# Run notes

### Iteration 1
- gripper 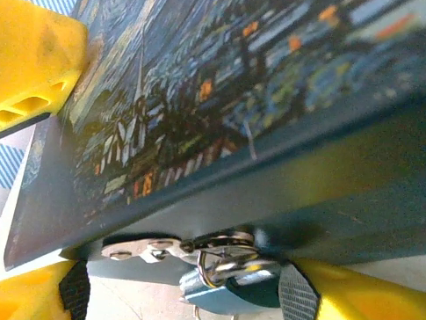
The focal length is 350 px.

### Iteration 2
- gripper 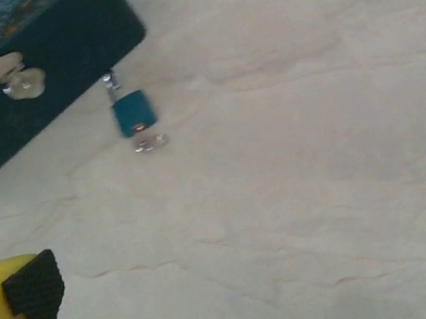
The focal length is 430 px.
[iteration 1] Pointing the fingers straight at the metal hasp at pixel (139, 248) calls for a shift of 1 cm left and 2 cm up.
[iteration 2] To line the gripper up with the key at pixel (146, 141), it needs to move 8 cm left.
